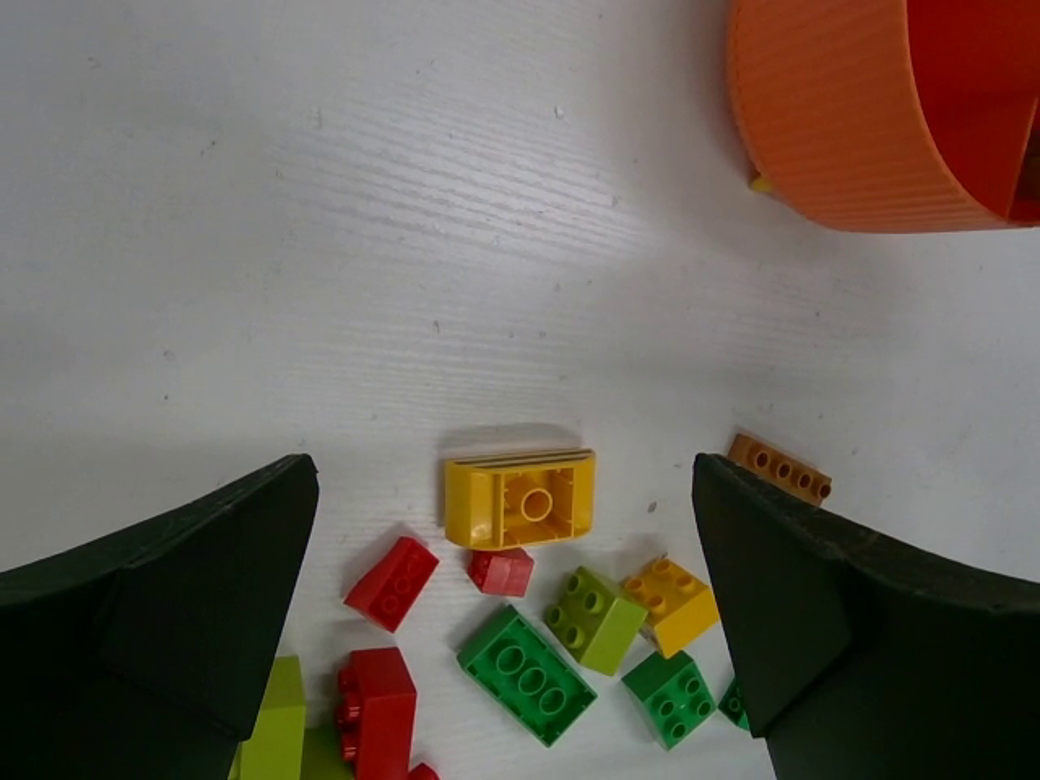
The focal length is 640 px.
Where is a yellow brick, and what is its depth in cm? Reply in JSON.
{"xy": [676, 600], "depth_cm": 27.4}
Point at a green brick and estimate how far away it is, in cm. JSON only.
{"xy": [511, 662], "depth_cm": 26.9}
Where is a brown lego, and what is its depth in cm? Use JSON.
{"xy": [797, 478], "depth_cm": 30.9}
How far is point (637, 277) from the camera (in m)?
0.268
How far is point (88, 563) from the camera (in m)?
0.085
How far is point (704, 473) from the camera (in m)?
0.142
